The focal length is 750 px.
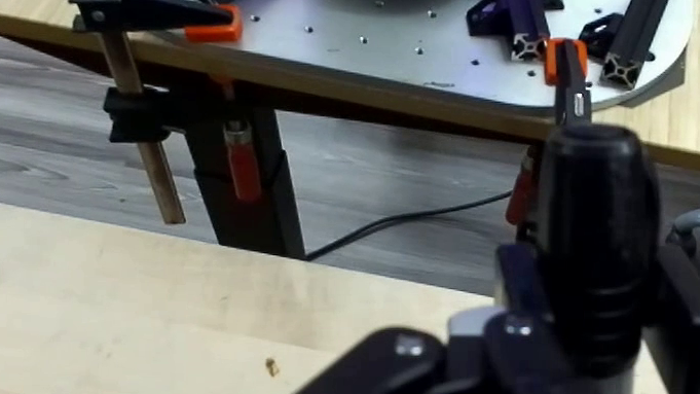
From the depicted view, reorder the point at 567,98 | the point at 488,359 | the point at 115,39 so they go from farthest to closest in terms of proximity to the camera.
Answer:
the point at 115,39
the point at 567,98
the point at 488,359

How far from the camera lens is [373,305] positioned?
35.4 cm

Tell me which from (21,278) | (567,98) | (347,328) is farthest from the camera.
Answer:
(567,98)

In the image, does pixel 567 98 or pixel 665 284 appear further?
pixel 567 98

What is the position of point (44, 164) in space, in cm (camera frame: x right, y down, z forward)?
(-59.9, -6.4, 160.8)

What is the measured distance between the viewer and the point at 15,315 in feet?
1.18

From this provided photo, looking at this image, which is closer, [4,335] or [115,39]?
[4,335]

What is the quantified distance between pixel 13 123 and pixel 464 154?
93.3cm

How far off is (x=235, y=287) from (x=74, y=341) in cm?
7.2

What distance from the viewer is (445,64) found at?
0.52m

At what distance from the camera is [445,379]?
0.12m

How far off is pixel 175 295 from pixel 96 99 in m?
1.45

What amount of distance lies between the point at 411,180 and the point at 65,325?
122.1cm

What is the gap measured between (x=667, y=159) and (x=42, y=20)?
44.5 centimetres

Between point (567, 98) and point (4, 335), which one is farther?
point (567, 98)

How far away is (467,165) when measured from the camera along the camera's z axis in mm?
1565

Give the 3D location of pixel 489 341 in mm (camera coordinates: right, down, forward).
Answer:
(23, 24, 122)

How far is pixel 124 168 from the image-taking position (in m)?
1.59

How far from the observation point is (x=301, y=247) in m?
0.86

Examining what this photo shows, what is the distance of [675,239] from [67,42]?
1155mm

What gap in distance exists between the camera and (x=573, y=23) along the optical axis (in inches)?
21.09

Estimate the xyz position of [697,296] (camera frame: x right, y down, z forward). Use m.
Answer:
(0.066, 0.019, 0.137)

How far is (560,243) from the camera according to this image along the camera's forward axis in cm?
14.4
